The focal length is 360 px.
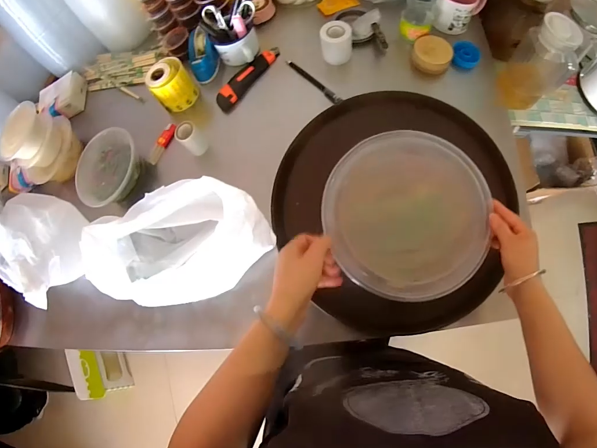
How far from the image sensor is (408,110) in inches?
21.52

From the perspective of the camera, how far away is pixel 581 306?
1096mm

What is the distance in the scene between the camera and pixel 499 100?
0.558 meters

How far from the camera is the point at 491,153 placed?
52.1cm

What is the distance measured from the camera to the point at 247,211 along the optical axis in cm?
44.1

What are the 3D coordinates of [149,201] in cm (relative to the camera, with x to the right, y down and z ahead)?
(-21.6, -3.5, 48.1)

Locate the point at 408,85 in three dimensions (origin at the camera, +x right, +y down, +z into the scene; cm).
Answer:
(20.2, -27.5, 63.7)

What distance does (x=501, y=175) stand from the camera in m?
0.515

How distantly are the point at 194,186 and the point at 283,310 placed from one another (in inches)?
8.09

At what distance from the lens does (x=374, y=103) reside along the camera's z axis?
0.555 metres

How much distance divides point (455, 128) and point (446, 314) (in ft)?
0.987

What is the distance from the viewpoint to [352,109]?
559mm

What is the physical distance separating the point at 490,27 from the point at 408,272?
1.868ft

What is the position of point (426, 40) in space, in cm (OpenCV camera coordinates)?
(21.6, -34.4, 56.4)

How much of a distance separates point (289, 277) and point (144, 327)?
351 mm

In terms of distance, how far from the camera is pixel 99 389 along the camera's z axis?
1068mm
